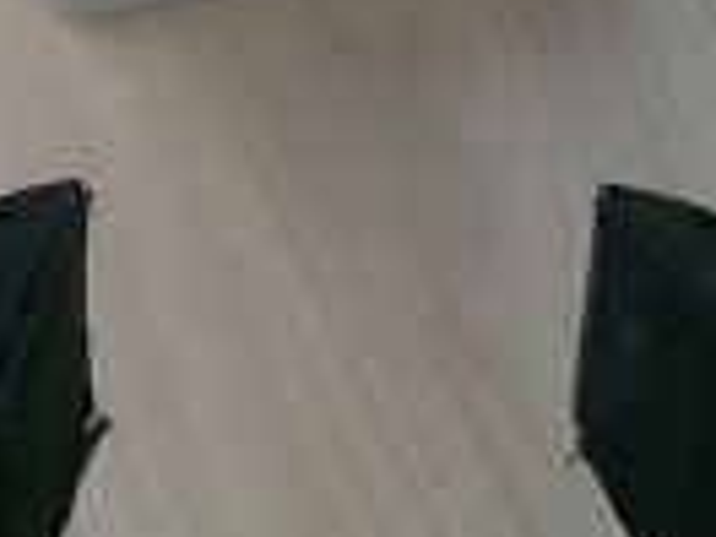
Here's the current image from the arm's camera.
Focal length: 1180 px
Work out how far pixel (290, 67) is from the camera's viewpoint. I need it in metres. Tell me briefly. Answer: Pixel (290, 67) appears at a camera distance of 0.264m.
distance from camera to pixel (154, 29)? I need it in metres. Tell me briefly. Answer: From the lens, pixel (154, 29) is about 0.262m away.
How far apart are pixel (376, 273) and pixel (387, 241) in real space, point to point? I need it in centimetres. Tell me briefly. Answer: The distance separating pixel (376, 273) and pixel (387, 241) is roughly 0.8cm.
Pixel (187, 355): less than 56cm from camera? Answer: Yes.
